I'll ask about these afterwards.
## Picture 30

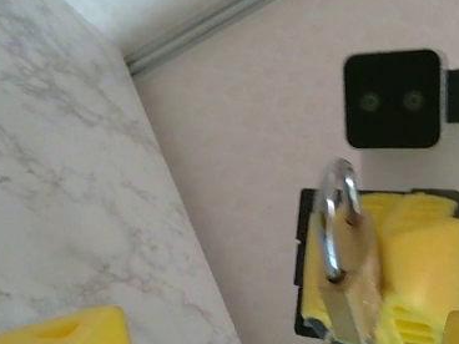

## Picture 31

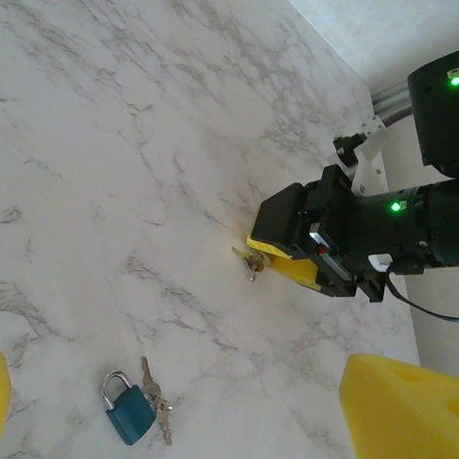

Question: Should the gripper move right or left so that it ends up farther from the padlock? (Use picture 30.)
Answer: Left.

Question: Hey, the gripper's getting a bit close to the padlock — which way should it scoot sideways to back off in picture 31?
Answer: Right.

